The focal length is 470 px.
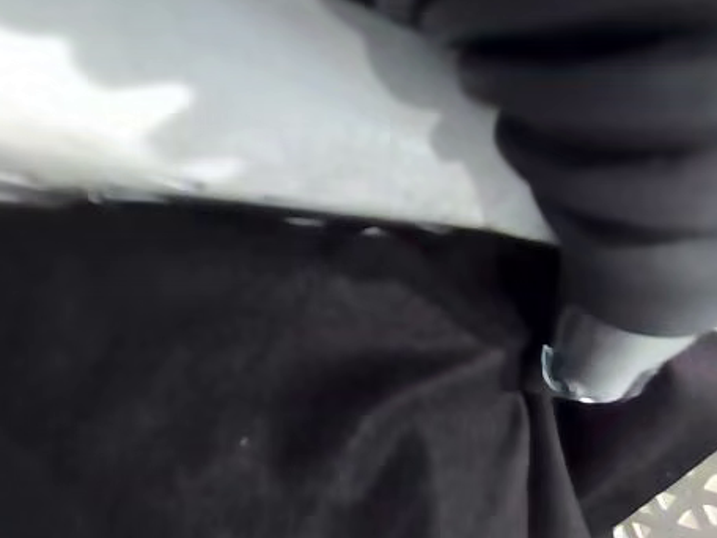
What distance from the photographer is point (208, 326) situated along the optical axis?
8.1cm

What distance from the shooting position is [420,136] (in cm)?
6.4

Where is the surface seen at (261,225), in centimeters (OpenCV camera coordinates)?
(-1.7, -0.7, 8.5)

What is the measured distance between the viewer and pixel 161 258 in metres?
0.081

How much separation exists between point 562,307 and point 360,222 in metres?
0.038

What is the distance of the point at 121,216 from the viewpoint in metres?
0.081

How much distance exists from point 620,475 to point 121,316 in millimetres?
114

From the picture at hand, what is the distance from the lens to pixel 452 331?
0.090m

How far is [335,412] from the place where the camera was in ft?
0.268

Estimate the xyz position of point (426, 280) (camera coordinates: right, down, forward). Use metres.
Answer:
(0.013, 0.002, 0.090)

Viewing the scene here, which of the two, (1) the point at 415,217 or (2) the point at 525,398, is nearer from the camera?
(1) the point at 415,217

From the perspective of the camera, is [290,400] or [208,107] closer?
[208,107]

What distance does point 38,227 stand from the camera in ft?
0.253

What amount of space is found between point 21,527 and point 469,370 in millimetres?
73

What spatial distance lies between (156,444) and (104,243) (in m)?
0.033

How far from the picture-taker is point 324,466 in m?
0.079

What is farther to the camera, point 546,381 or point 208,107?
point 546,381
